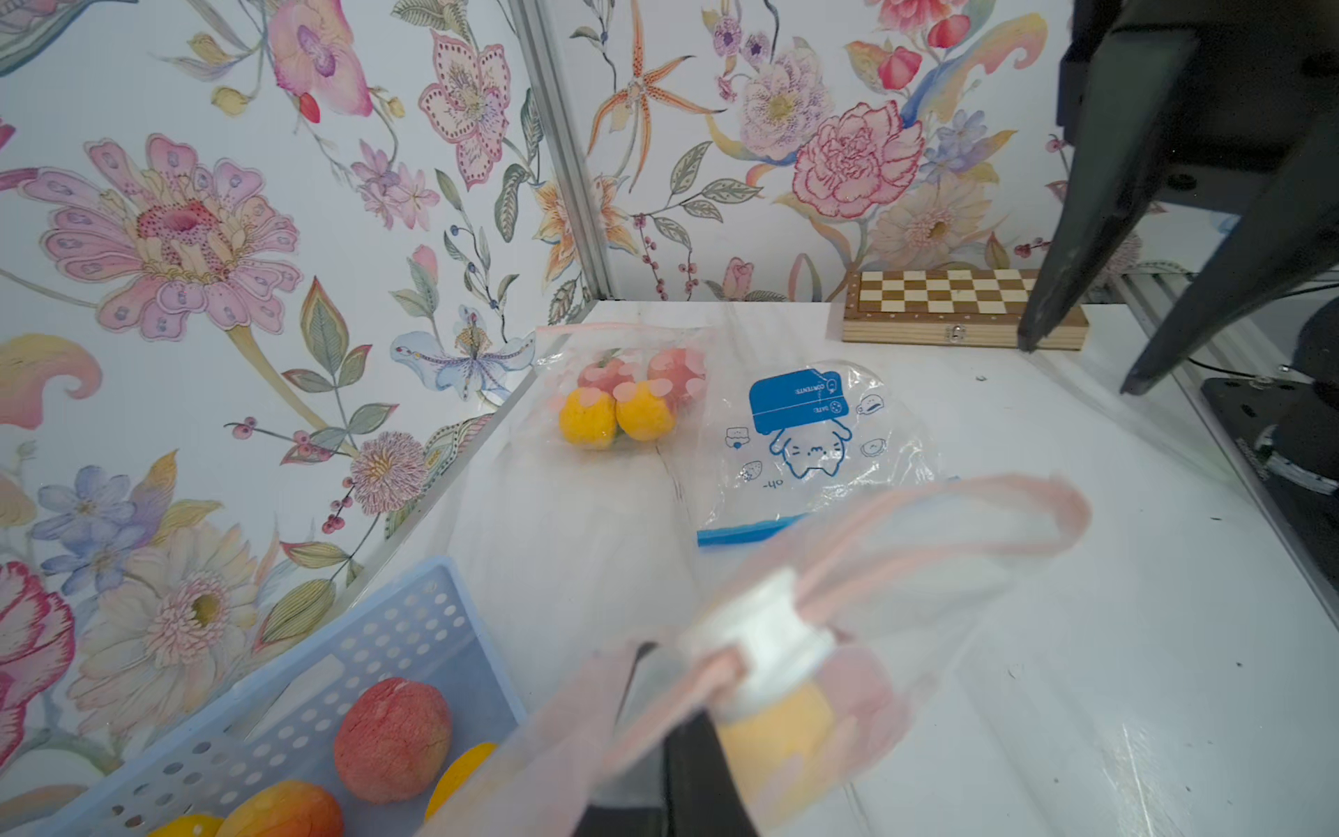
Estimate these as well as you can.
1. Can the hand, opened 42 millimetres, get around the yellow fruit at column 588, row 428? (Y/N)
N
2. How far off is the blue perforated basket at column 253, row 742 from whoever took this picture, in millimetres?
310 millimetres
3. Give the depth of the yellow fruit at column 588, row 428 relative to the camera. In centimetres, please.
47.9 centimetres
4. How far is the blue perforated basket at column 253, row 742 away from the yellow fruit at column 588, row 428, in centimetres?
31.9 centimetres
